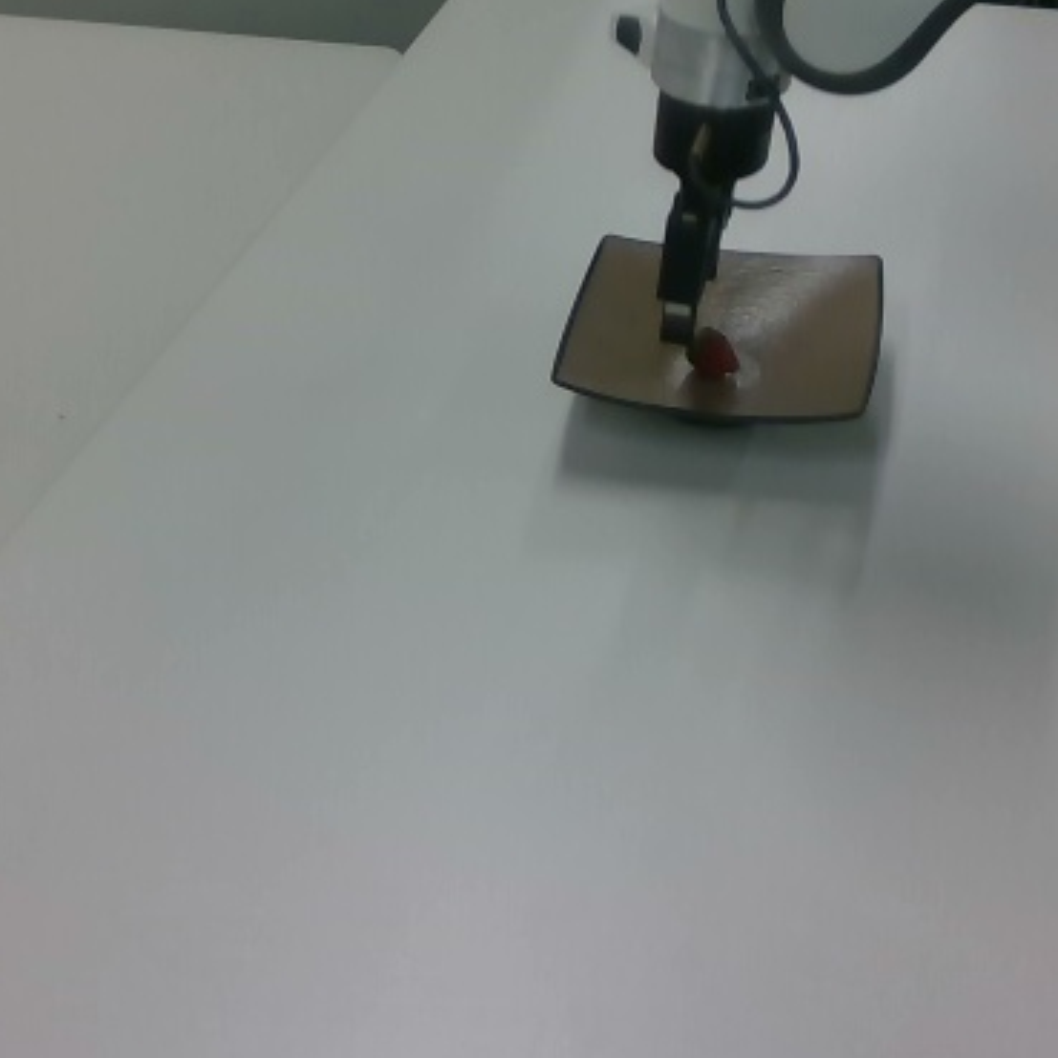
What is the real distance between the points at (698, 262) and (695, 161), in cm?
6.4
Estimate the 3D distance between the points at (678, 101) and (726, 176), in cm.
5.7
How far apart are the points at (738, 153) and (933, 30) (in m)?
0.19
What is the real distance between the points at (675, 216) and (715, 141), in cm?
5.3
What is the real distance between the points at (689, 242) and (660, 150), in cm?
6.7
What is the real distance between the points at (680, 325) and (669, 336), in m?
0.01
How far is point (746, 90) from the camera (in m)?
1.07
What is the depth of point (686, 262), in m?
1.11
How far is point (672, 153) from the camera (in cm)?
112.0
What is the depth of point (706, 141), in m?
1.10
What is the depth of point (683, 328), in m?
1.16
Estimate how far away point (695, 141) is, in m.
1.10
